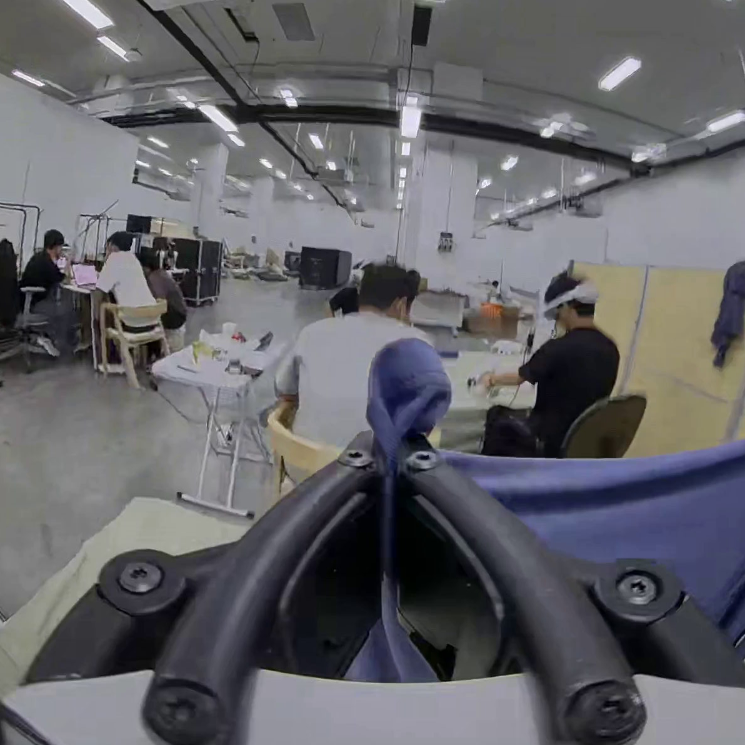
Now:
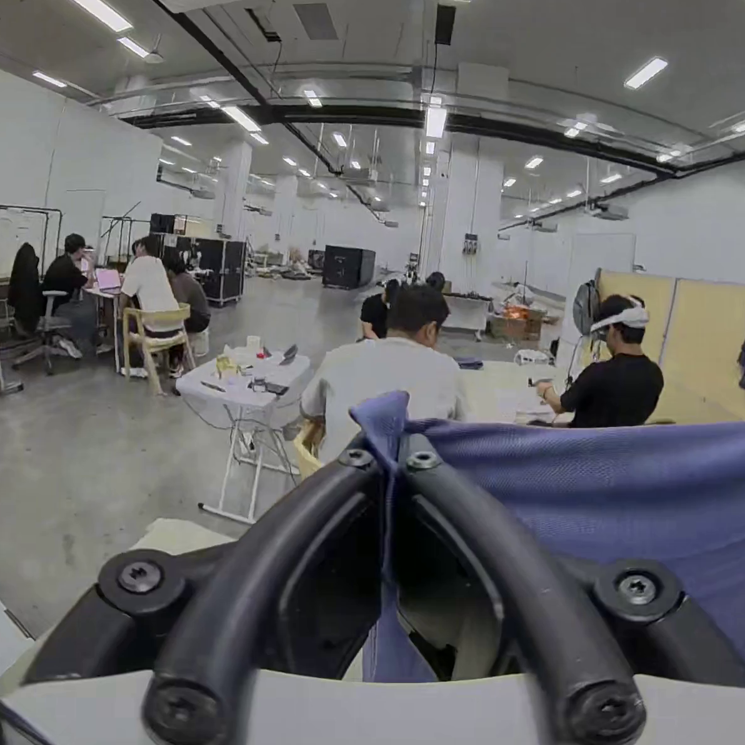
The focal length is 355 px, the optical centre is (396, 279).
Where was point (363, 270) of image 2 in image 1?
[339, 271]
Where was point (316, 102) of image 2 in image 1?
[293, 101]
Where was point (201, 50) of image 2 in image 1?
[180, 49]
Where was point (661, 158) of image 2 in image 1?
[635, 156]
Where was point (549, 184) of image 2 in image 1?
[524, 184]
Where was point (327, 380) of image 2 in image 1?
[301, 355]
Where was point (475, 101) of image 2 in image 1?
[450, 101]
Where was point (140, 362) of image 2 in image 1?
[117, 359]
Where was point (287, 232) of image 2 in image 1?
[263, 234]
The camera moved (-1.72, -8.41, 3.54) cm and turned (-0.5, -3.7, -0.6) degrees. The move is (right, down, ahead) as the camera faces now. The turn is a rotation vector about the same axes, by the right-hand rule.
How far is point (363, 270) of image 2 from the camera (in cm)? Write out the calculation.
Same point in image 1: (339, 271)
Lens distortion: small
Corrected for the turn = (339, 271) rotated by (0.5, 3.7, 0.6) degrees = (362, 268)
Disparity in y = 268 - 270 = -2 px, too small to triangulate
Depth by eye ≈ 733.4 cm
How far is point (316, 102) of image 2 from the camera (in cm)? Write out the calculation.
Same point in image 1: (293, 101)
Lens distortion: too large to triangulate
Depth by eye ≈ 576.0 cm
